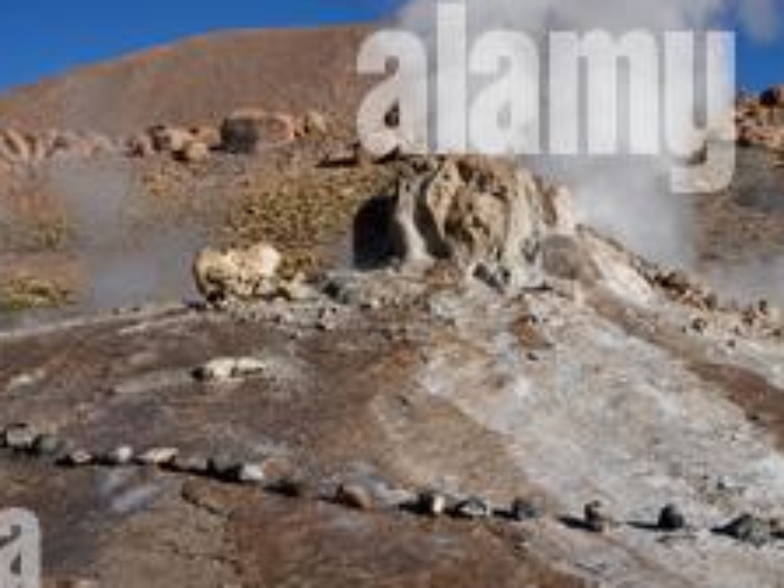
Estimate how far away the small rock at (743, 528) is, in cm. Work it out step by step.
Edges: (716, 527), (771, 538)
True span ≈ 29.5 cm
Span in the image = √((771 - 716)² + (538 - 527)²) = 56 px
Focal length ≈ 1640 px
Depth = focal length · true span / span in the image = 1640 · 29.5 / 56 = 863.9 cm
